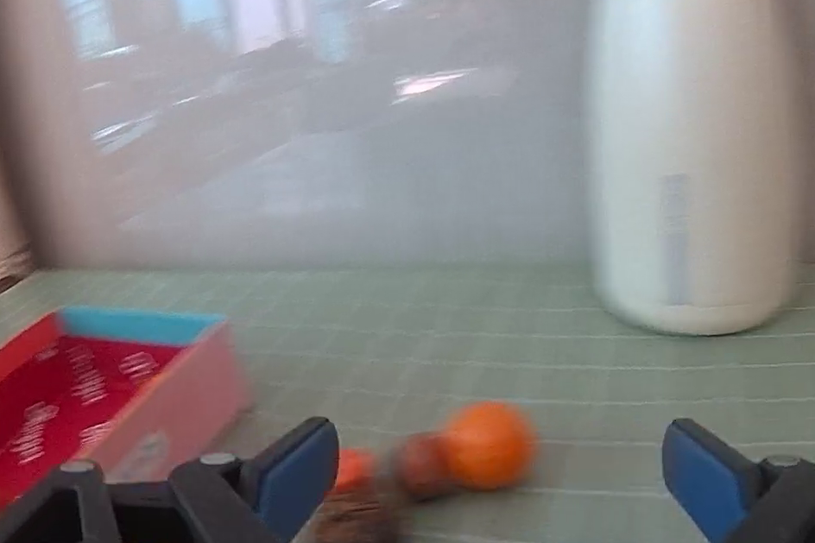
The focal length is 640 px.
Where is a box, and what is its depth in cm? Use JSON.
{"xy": [44, 413], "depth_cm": 35.9}
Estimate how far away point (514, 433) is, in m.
0.271
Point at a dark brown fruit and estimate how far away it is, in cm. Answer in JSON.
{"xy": [356, 533], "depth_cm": 23.6}
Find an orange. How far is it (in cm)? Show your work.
Location: (490, 439)
Edges: (446, 453), (536, 436)
Size in the image = sqrt((536 - 446)^2 + (453 - 436)^2) = 92 px
Actual size ≈ 4.0 cm
Distance = focal length * actual size / size in the image = 640 * 4.0 / 92 = 27.8 cm
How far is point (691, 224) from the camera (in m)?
0.347
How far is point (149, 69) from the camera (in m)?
0.555
